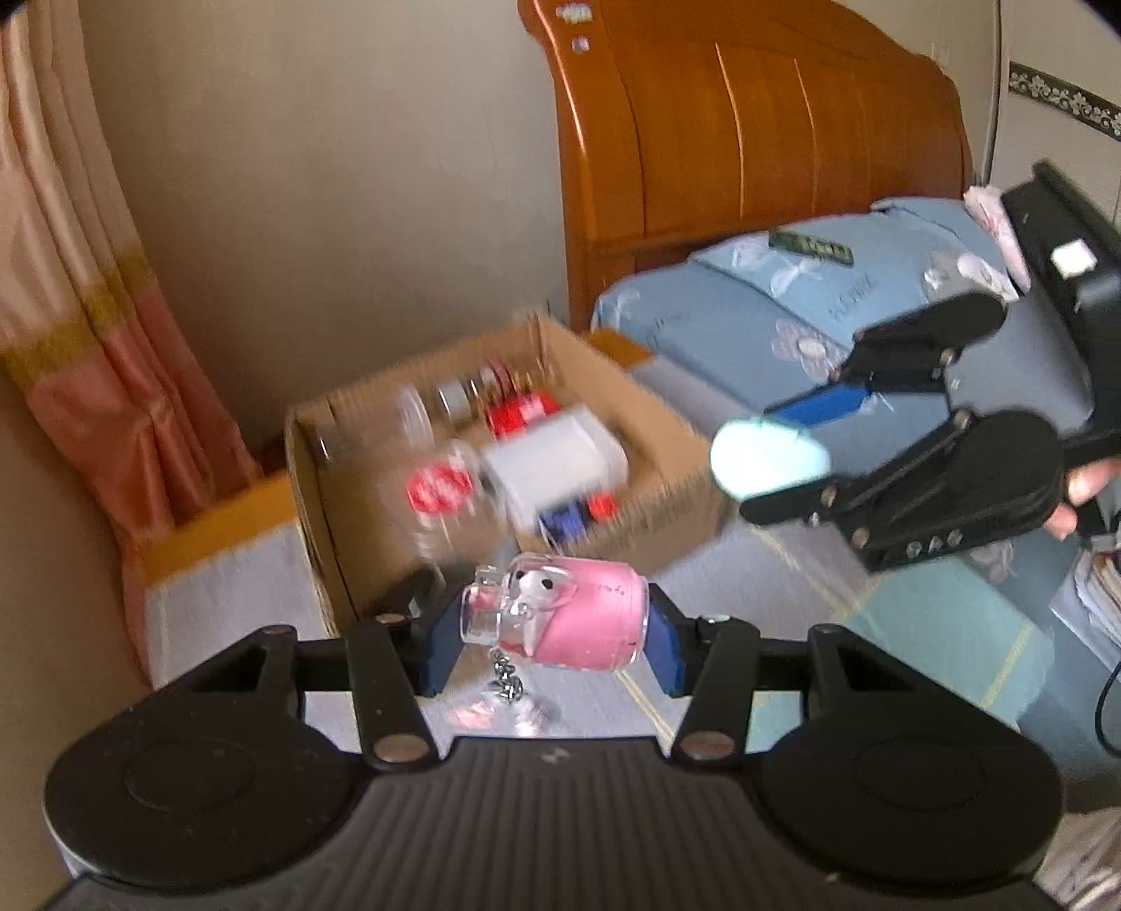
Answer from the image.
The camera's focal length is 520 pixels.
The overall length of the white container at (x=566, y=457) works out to 8.9cm.
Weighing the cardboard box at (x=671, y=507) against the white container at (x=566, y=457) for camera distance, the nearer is the cardboard box.
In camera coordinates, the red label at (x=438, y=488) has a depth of 33.6cm.
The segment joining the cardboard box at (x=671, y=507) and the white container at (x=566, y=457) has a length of 8.5cm.
